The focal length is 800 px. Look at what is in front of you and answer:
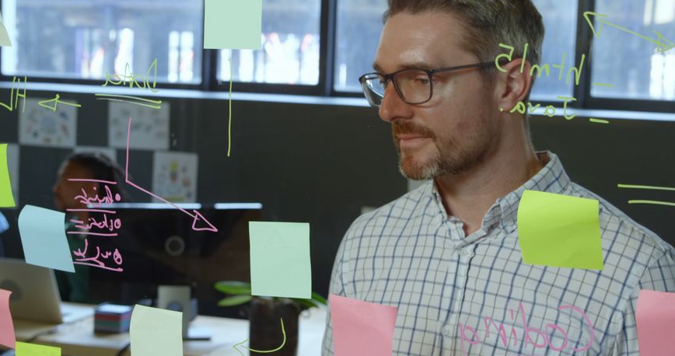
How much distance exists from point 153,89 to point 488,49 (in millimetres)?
492

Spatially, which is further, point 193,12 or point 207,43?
point 193,12

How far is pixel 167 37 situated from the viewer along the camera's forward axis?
4.66ft

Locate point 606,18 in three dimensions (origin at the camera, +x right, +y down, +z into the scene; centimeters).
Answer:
(29, -17, 86)

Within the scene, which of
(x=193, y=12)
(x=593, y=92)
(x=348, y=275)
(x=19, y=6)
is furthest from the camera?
(x=193, y=12)

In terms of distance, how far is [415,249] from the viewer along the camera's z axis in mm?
973

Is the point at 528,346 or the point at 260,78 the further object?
the point at 260,78

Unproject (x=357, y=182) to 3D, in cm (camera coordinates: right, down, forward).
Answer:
(3, 1, 108)

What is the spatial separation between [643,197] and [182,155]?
2.15 ft

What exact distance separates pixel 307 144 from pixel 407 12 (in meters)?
0.31

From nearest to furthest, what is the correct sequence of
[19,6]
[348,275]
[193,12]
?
[348,275]
[19,6]
[193,12]

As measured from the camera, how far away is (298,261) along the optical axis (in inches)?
35.5

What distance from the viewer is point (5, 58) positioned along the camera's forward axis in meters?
1.19

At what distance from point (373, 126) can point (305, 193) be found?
15 centimetres

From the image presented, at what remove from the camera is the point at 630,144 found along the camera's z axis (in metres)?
0.93

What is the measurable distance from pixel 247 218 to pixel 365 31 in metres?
0.30

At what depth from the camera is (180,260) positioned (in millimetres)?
1858

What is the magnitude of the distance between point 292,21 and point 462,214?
43cm

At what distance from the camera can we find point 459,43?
82 centimetres

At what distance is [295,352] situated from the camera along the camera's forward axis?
129cm

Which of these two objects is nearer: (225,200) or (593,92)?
(593,92)

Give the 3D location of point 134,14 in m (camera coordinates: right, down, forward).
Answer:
(-0.43, -0.35, 1.69)

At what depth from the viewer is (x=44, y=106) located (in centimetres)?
111
